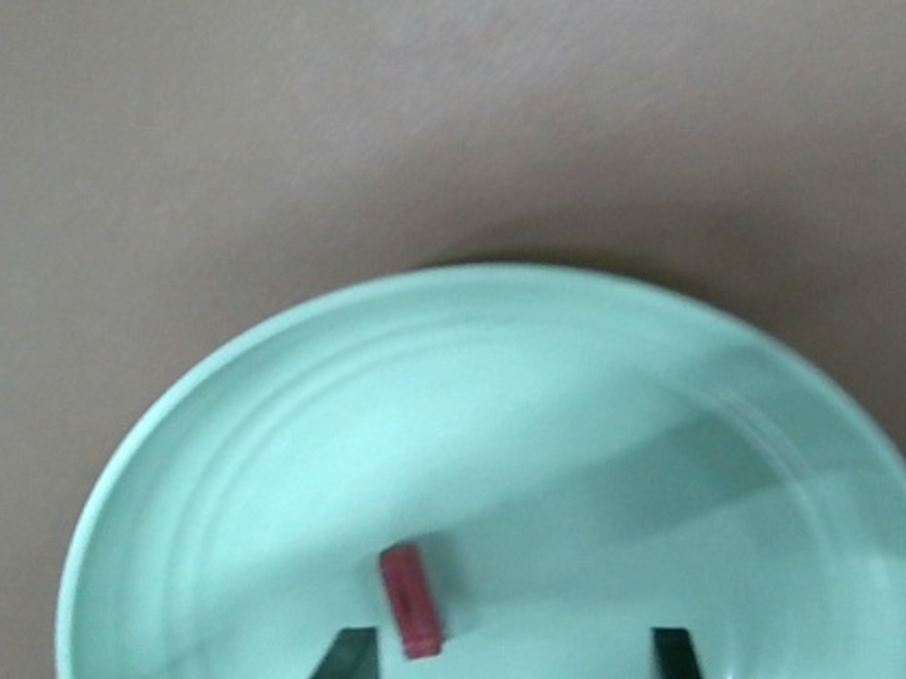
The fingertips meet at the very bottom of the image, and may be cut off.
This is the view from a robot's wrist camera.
is the round pale mint-green plate at column 818, row 475 left of the jaws
Write 1 for yes and 0 for no.
0
gripper cam: up or down to line up with the round pale mint-green plate at column 818, row 475?
Up
Along the approach direction, how far is the round pale mint-green plate at column 818, row 475 past the fingertips? (in mm)
18 mm
